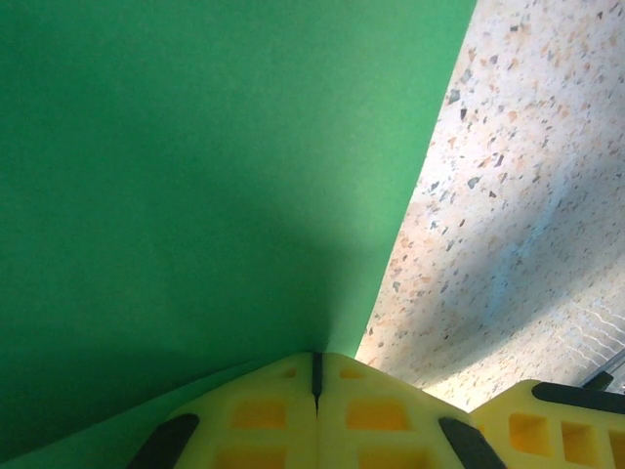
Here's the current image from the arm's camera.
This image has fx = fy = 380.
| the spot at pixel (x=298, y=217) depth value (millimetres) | 68 |
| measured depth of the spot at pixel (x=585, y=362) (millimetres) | 309 |
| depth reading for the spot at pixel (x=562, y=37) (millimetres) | 87 |
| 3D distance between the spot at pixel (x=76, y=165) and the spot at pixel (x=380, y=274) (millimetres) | 67 |
